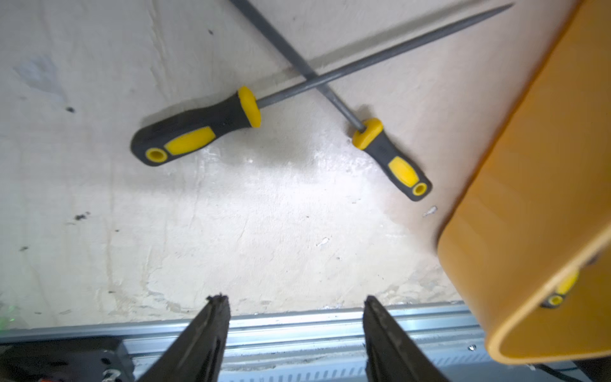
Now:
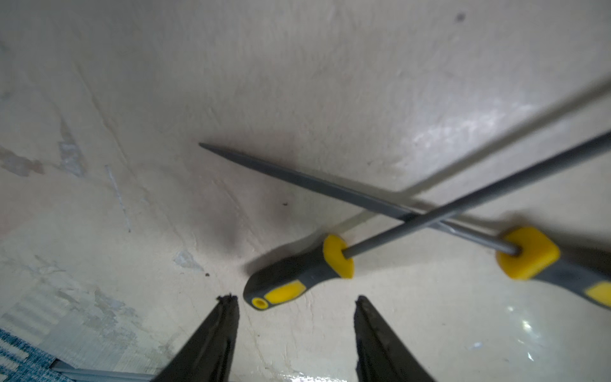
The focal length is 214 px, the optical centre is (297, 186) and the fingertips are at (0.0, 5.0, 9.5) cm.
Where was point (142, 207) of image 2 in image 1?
out of view
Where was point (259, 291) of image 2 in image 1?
[159, 139]
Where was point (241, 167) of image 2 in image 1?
out of view
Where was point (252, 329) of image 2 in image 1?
[111, 219]
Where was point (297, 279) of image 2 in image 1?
[207, 124]
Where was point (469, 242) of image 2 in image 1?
[338, 112]
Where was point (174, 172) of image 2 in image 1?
out of view
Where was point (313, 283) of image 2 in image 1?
[223, 131]
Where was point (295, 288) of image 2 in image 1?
[204, 136]
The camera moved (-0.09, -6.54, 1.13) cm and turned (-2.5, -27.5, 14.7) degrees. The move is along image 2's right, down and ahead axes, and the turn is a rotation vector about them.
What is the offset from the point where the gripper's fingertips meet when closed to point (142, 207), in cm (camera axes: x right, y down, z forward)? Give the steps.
Match in image 1: out of view, so can't triangulate
Depth by eye ≈ 10.1 cm
Right of the camera = (x - centre x) · depth / focal length = (142 - 297) · 10.1 / 214 = -7.3 cm
Down from the camera = (y - centre y) · depth / focal length = (207 - 186) · 10.1 / 214 = 1.0 cm
Offset = (right, down, depth) - fingertips = (-7.3, 1.0, 10.1) - (0.0, 5.0, 9.5) = (-7.3, -4.0, 0.6) cm
If I closed now, would that point be between the fingertips? no
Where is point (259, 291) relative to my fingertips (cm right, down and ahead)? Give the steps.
Match in image 1: (159, 139)
Lens distortion: small
Corrected for the turn = (159, 139) rotated by (2.5, 27.5, -14.7) degrees = (269, 157)
Disparity in y = 157 - 291 = -134 px
Pixels from centre = 157 - 186 = -29 px
Depth = (focal length · move down - pixels from centre · move ahead) / disparity = (214 · (-6.54) - (-29) · 1.13) / (-134) = (-1399.56 - (-32.77)) / (-134) = -1366.79 / (-134) = 10.2 cm
Right of the camera ≈ -1.8 cm
Down from the camera ≈ 4.7 cm
Offset = (right, down, depth) - fingertips = (-1.8, 4.7, 10.2) - (0.0, 5.0, 9.5) = (-1.8, -0.3, 0.7) cm
If I closed now, would that point be between the fingertips? maybe
